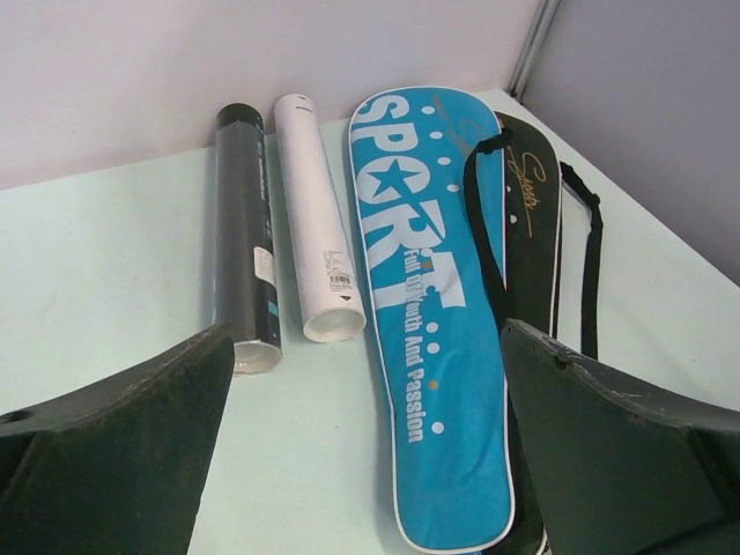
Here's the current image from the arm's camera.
<question>L/R offset to the black strap near x=500, y=301 from the tips?</question>
<answer>For the black strap near x=500, y=301: 0.13 meters right.</answer>
<question>How far left/right must the TCP travel to sit in line with the white tube near x=332, y=312?</question>
<answer>That's 0.04 meters left.</answer>
<question>In the approach direction, what's the distance between the fingertips and the white tube near x=332, y=312?</question>
<answer>0.18 meters in the pointing direction.</answer>
